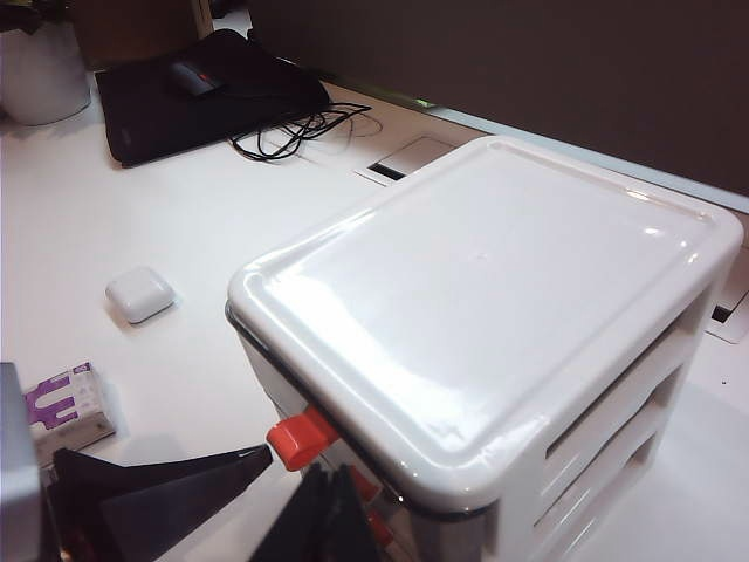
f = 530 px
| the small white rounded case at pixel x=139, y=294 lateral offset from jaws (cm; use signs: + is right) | -19.5 |
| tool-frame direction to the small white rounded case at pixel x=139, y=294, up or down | down |
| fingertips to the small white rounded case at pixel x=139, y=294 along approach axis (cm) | 30.0 |
